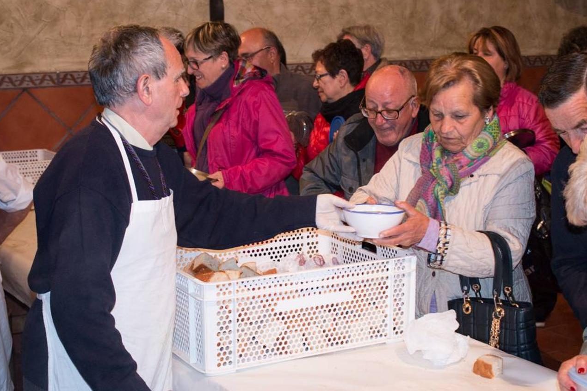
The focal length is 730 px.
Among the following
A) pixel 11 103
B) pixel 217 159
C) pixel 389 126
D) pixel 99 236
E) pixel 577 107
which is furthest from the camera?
pixel 11 103

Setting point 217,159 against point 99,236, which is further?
point 217,159

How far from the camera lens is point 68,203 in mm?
1594

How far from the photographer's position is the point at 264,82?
137 inches

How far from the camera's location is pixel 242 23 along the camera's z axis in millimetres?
5881

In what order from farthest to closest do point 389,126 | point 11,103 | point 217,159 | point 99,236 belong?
point 11,103 > point 217,159 > point 389,126 > point 99,236

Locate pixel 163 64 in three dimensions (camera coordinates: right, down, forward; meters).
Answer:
(-0.31, -0.31, 1.76)

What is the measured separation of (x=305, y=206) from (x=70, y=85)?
392 centimetres

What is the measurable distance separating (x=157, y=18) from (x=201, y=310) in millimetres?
4252

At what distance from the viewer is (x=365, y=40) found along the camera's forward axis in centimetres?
467

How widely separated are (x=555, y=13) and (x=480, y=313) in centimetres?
571

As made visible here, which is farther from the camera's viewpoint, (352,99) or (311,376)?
(352,99)

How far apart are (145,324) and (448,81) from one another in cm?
130

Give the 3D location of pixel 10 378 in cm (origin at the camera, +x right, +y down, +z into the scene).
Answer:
(-113, 73, 294)

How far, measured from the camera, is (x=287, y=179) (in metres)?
4.15

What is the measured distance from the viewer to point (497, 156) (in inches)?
93.8

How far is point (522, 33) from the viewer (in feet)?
22.8

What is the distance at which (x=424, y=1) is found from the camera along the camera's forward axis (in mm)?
6517

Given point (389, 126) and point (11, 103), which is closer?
point (389, 126)

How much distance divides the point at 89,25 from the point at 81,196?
420cm

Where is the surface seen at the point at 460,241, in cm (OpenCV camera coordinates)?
(49, 14, 218)

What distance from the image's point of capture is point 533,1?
6.97m

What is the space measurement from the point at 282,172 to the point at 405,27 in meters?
3.53
